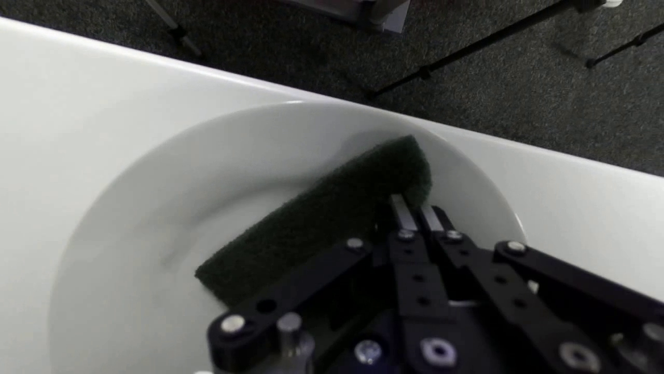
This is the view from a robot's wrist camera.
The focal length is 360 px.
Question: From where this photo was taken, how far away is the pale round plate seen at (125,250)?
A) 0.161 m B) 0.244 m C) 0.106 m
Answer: A

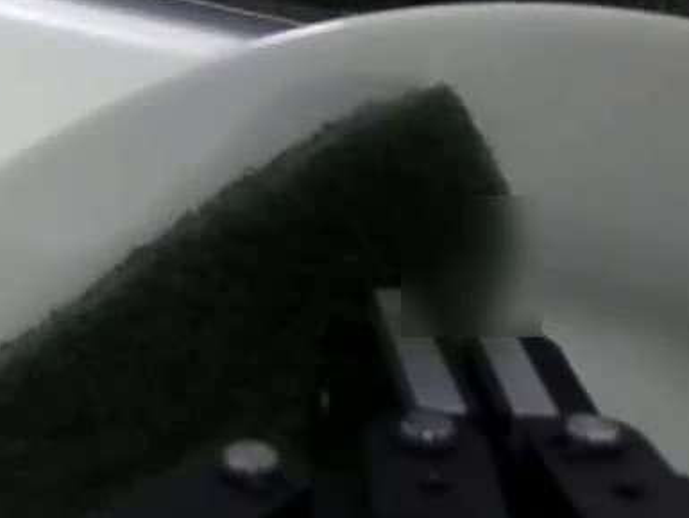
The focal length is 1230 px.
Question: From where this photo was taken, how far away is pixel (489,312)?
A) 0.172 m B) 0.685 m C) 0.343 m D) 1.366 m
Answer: A

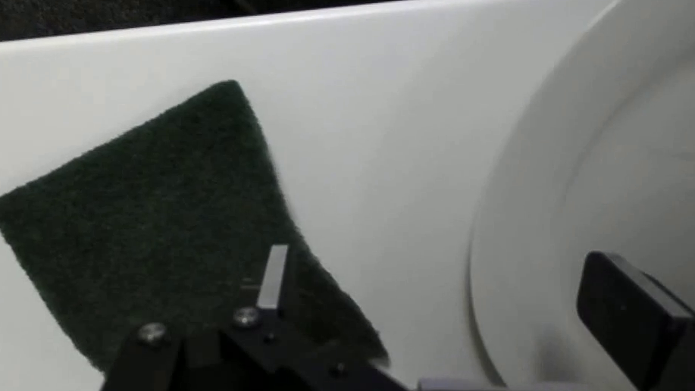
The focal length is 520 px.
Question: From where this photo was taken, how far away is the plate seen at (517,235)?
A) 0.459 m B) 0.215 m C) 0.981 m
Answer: B

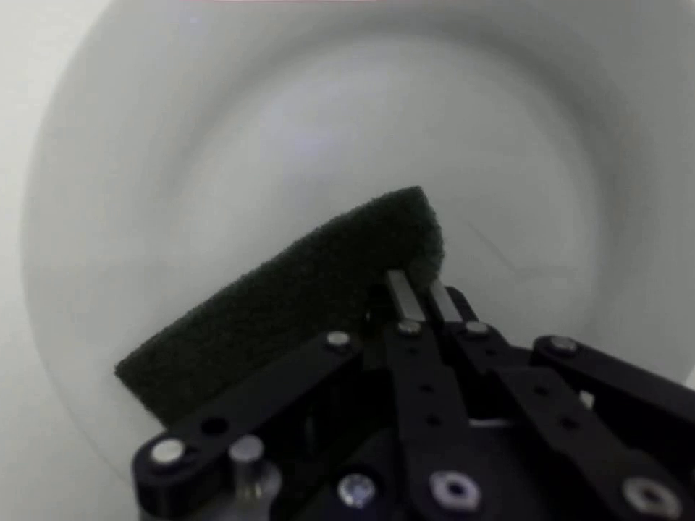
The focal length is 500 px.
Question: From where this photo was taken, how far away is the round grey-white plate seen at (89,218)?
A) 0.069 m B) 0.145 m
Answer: B

